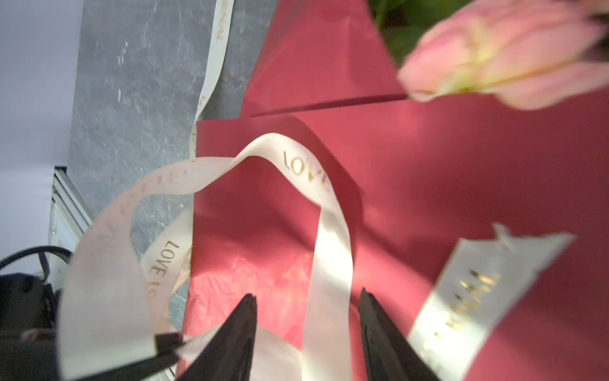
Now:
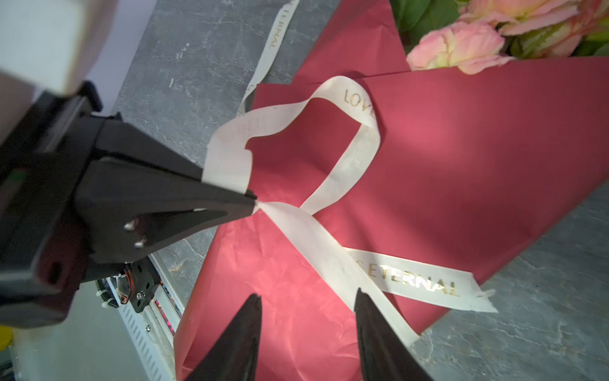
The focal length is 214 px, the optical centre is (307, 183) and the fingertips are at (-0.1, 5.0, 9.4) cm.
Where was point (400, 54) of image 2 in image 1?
[385, 65]
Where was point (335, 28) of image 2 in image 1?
[283, 22]
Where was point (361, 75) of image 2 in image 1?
[329, 100]
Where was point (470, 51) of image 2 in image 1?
[526, 64]
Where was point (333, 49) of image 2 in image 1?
[285, 55]
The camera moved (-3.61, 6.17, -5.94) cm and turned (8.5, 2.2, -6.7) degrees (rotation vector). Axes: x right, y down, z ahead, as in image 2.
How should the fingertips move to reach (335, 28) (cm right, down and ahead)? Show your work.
Match in image 1: (283, 22)
Lens distortion: small
With the camera's turn undone = (283, 22) rotated by (-8.5, -2.2, 6.7) degrees = (293, 65)
Disparity in x = 293 − 335 = -42 px
Pixels from centre = 293 − 307 = -14 px
Depth = (focal length × move right − pixels from centre × move ahead) / disparity = (214 × (-3.61) − (-14) × (-5.94)) / (-42) = (-772.54 − 83.16) / (-42) = -855.7 / (-42) = 20.4 cm
Right of the camera ≈ 2.7 cm
Down from the camera ≈ -13.9 cm
Offset = (right, down, depth) − fingertips = (2.7, -13.9, 20.4) − (-0.1, 5.0, 9.4) = (2.8, -18.9, 11.0) cm
Would the fingertips close on that exact spot? no
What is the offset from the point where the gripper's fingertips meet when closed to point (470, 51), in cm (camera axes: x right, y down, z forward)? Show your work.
Match in image 1: (526, 64)
Lens distortion: small
With the camera's turn undone = (526, 64) rotated by (-8.5, -2.2, 6.7) degrees = (507, 129)
Disparity in y = 129 − 51 = 78 px
Pixels from centre = 129 − 183 = -54 px
Depth = (focal length × move down − pixels from centre × move ahead) / disparity = (214 × 6.17 − (-54) × (-5.94)) / 78 = (1320.38 − 320.76) / 78 = 999.62 / 78 = 12.8 cm
Right of the camera ≈ 9.8 cm
Down from the camera ≈ -7.4 cm
Offset = (right, down, depth) − fingertips = (9.8, -7.4, 12.8) − (-0.1, 5.0, 9.4) = (9.9, -12.4, 3.4) cm
Would the fingertips close on that exact spot? no
